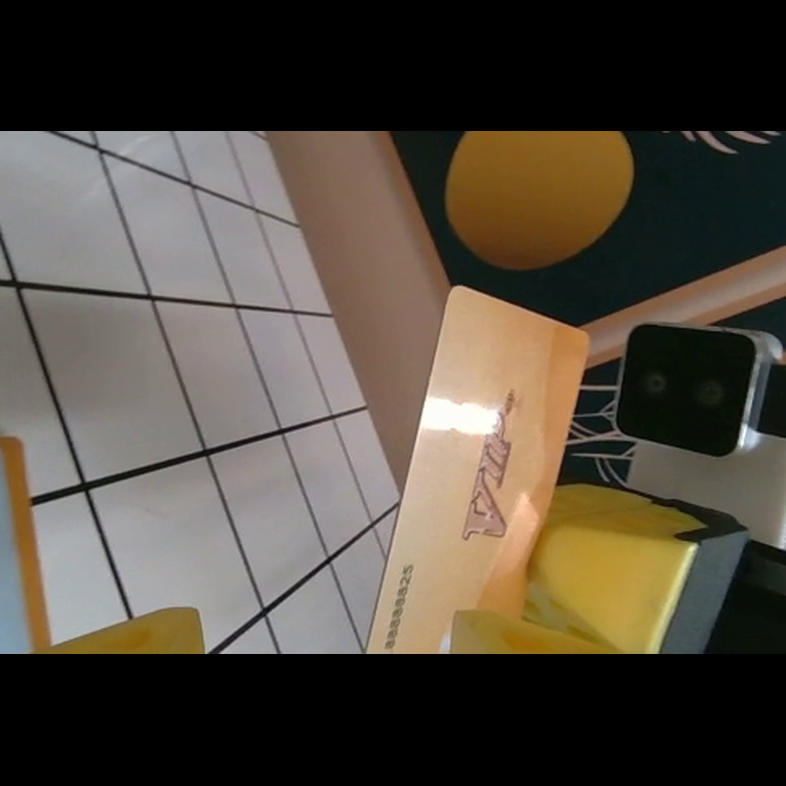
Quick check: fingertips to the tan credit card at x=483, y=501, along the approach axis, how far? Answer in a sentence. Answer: Along the gripper's pointing direction, the tan credit card at x=483, y=501 lies ahead of the fingertips by 5 centimetres.
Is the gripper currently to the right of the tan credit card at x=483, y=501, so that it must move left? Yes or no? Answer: No.
